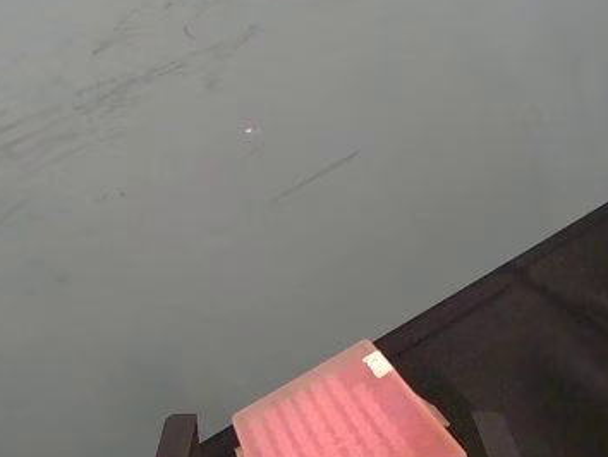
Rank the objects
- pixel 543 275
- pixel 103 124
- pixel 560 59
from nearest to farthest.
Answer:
pixel 543 275 < pixel 103 124 < pixel 560 59

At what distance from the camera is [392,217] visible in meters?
0.80

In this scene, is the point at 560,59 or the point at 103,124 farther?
the point at 560,59

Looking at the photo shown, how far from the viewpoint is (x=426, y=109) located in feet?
2.56

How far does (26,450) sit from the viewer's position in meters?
0.71

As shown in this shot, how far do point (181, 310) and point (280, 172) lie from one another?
0.18m

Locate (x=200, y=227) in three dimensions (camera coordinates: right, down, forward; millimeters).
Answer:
(-111, -2, 723)

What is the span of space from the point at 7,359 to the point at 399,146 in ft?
1.56

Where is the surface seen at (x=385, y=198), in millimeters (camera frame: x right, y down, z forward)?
(95, -36, 794)

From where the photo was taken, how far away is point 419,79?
0.77 m

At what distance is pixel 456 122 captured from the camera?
2.627 ft

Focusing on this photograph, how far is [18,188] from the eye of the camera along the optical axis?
64.9cm

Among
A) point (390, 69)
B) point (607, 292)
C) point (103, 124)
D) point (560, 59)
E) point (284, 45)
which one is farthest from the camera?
point (560, 59)

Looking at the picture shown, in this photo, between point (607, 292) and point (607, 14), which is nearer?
point (607, 292)

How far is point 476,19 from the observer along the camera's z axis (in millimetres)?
771

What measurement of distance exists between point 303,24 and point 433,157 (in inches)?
8.87

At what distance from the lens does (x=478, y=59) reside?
0.79m

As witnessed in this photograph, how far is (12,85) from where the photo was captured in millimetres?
625

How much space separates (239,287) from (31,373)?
0.23 m

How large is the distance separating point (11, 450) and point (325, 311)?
0.36 m

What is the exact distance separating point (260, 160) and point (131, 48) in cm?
17.7

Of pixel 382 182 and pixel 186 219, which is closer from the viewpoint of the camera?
pixel 186 219

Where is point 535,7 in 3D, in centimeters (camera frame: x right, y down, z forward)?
(27.6, -26.4, 79.2)
